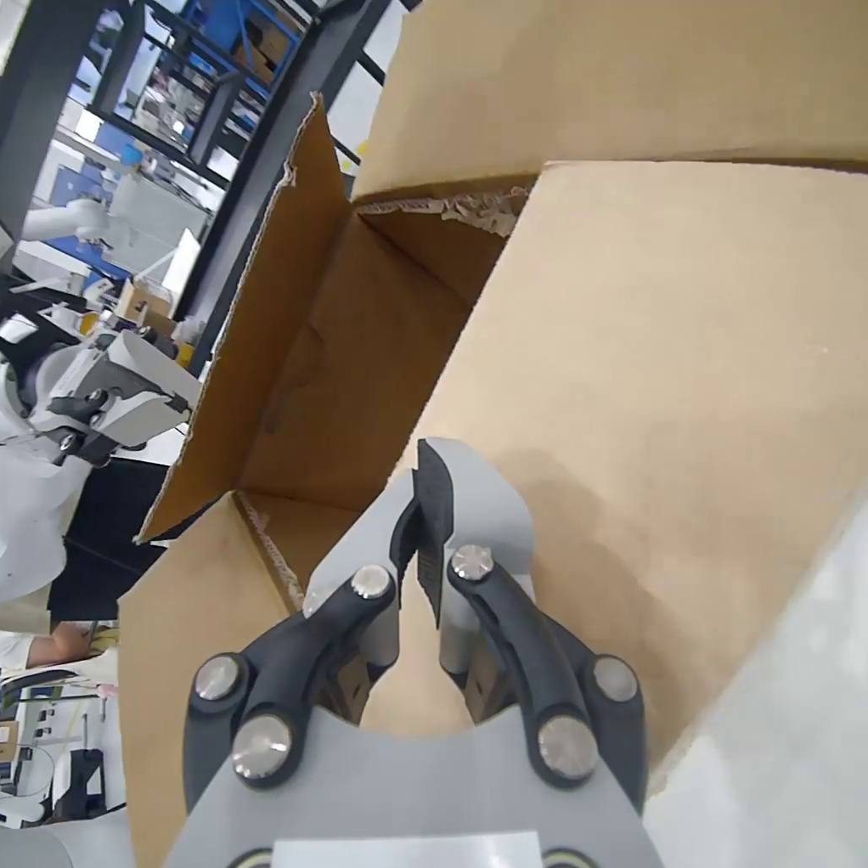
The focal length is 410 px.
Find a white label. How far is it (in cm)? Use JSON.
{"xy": [408, 863], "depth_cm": 4.8}
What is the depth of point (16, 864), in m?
0.31
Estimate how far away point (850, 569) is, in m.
0.18
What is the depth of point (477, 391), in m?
0.16
